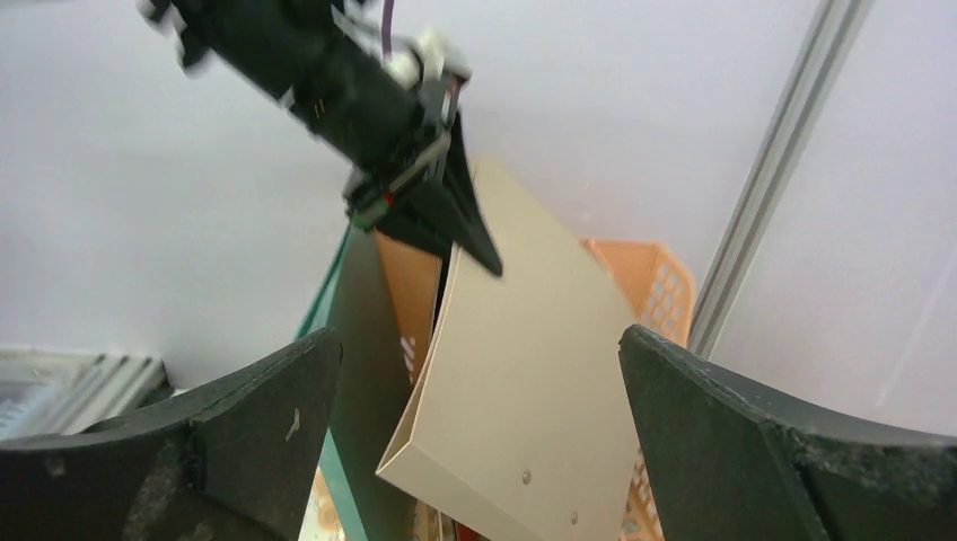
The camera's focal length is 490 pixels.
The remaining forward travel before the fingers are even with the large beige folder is 1.5 centimeters.
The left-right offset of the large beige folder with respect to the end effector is 1.7 centimeters to the right.
